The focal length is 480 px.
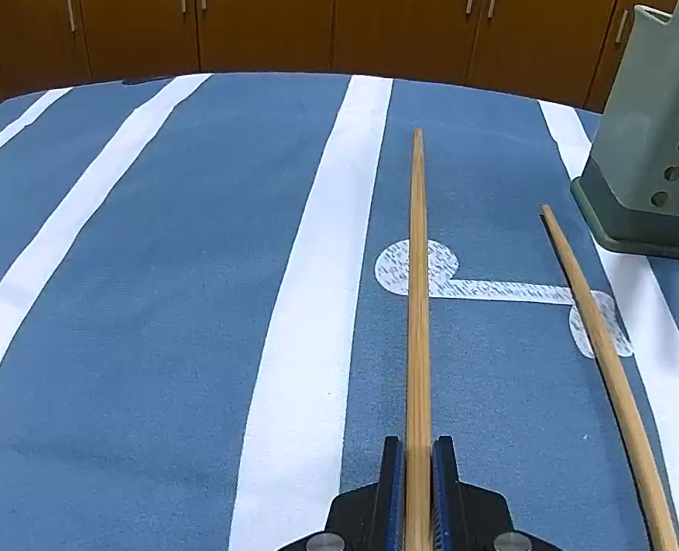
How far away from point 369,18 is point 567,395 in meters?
1.24

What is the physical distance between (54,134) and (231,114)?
0.13m

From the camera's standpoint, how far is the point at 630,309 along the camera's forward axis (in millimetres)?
166

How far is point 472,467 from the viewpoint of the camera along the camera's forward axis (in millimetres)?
121

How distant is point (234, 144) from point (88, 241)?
93 millimetres

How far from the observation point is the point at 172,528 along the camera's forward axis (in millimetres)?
109

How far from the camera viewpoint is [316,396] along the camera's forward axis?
13.9 centimetres

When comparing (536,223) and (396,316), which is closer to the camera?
(396,316)

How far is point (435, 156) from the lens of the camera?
23.9 centimetres

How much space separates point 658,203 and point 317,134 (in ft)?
0.57

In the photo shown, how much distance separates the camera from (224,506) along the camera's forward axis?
114 mm

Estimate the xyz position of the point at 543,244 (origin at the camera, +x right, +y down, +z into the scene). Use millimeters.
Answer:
(87, -15, 193)

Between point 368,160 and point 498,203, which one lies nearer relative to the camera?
point 498,203

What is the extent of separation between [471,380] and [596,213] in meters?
0.12

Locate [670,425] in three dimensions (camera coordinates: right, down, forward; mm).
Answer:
(111, 49, 128)

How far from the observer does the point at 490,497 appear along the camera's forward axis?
86mm

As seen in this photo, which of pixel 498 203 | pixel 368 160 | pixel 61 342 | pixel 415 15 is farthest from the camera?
pixel 415 15

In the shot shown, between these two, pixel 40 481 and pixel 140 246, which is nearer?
pixel 40 481

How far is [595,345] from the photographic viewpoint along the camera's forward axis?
0.491 ft

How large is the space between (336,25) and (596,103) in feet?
2.61

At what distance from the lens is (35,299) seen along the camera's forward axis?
16.8cm

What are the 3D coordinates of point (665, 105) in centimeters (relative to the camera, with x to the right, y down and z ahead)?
(12.1, -7.1, 14.5)

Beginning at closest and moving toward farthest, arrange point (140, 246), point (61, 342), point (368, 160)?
point (61, 342), point (140, 246), point (368, 160)
